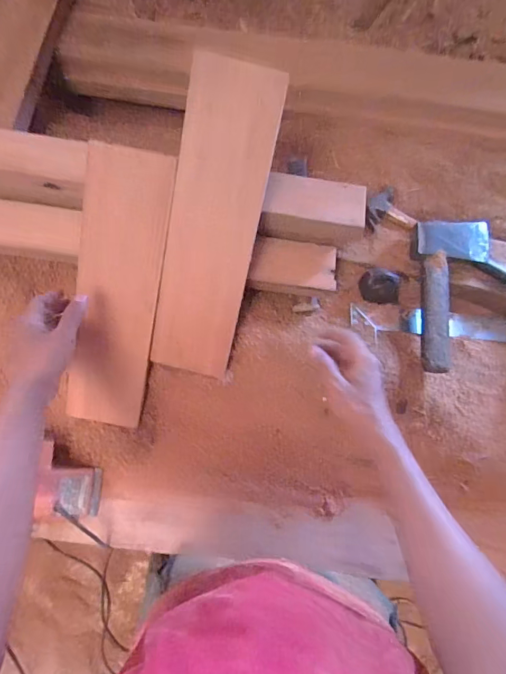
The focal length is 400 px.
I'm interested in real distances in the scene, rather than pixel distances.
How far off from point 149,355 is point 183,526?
0.978 feet

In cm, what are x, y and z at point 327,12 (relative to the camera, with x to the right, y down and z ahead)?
(14.4, -62.7, 77.9)

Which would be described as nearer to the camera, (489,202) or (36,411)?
(36,411)

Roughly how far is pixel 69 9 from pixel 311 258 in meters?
0.717

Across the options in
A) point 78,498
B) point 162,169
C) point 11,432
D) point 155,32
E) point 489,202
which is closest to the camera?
point 11,432

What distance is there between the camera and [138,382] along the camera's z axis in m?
0.610

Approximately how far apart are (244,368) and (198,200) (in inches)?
9.67

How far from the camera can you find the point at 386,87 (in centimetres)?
73.8

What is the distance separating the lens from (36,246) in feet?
2.412

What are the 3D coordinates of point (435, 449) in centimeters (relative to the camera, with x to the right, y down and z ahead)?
(28.7, 17.7, 63.7)

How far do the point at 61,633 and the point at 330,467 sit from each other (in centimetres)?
132.6

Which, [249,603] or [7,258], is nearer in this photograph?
[249,603]

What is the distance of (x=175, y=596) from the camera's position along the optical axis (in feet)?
1.661

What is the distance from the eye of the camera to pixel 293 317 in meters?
0.625

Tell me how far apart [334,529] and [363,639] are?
1.130 ft

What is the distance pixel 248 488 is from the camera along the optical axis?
0.669 metres

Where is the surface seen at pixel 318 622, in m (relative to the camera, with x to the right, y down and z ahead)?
(0.055, 0.241, 0.341)

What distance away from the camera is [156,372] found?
0.613 meters

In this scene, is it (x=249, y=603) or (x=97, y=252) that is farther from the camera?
(x=97, y=252)

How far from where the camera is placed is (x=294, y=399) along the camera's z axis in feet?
2.065

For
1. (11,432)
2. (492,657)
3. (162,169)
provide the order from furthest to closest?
1. (162,169)
2. (11,432)
3. (492,657)

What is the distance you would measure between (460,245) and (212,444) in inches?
20.04

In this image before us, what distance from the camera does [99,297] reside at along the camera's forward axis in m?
0.562
